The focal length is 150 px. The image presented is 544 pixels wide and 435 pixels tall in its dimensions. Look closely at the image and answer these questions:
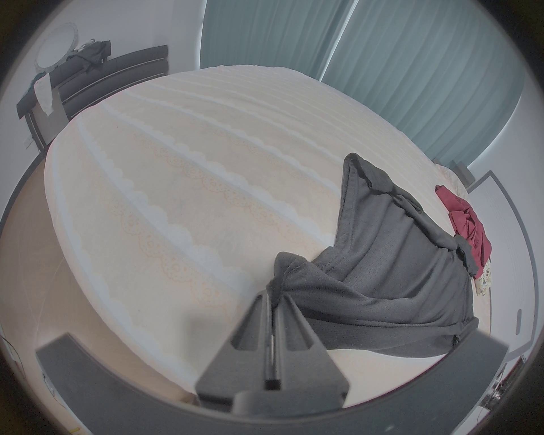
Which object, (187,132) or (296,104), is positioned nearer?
(187,132)

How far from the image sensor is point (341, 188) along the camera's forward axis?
0.600 ft

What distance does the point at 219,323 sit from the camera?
0.082 meters

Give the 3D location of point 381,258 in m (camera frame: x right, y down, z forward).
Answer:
(0.117, 0.044, 0.130)

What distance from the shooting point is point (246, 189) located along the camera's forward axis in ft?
0.467

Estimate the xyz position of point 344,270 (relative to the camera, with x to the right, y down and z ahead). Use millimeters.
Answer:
(62, 46, 112)

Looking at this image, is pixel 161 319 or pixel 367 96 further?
pixel 367 96

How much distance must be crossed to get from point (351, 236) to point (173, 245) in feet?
0.524

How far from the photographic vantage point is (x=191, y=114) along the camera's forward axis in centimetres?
19.3

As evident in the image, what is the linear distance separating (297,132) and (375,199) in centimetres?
16.7

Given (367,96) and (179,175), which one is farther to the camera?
(367,96)

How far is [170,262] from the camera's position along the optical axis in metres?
0.093

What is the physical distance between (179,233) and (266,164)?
4.66 inches

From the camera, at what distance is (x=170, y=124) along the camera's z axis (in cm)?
17.0

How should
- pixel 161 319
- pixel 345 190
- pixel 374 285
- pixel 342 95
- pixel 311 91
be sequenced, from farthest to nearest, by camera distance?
pixel 342 95 > pixel 311 91 > pixel 345 190 > pixel 374 285 > pixel 161 319

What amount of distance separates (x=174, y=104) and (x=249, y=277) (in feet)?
1.061

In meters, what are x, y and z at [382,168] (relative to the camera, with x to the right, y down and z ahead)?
(0.239, -0.104, 0.263)

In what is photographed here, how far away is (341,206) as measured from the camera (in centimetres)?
16.3

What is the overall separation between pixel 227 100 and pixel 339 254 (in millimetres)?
337

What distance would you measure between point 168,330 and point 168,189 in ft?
0.383

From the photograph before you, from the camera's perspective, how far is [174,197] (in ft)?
0.388

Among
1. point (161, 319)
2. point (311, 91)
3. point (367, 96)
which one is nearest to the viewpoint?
point (161, 319)

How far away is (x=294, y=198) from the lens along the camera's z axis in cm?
15.3
